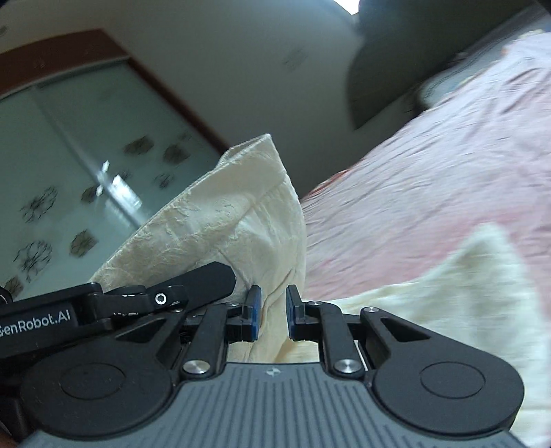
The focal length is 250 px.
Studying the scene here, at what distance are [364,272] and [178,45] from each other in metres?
1.84

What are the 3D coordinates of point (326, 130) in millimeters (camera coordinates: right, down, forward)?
(314, -575, 1404)

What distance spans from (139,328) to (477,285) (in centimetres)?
20.7

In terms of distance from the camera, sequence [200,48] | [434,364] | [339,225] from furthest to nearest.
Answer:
[200,48]
[339,225]
[434,364]

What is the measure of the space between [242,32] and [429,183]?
146.9cm

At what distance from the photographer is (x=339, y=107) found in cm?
129.4

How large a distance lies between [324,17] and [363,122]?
651mm

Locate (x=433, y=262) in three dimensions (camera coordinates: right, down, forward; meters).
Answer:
(0.175, 0.036, 0.239)

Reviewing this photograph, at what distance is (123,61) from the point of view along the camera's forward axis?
55.97 inches

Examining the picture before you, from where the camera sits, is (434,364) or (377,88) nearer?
(434,364)

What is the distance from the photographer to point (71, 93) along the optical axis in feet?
3.33

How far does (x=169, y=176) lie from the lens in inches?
51.98

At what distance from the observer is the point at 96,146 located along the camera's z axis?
1046 mm

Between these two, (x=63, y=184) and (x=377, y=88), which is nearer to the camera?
(x=63, y=184)

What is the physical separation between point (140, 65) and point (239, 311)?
2.12 m

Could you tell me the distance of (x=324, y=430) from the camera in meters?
0.04

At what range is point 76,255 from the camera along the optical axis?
792 mm

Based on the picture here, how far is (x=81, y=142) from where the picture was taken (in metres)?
0.98

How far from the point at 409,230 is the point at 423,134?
12.84 inches

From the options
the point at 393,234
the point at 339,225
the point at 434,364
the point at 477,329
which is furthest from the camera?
the point at 339,225

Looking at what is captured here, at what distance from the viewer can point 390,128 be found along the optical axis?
4.049 ft

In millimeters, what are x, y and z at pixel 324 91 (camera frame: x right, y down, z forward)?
(294, -768, 1276)
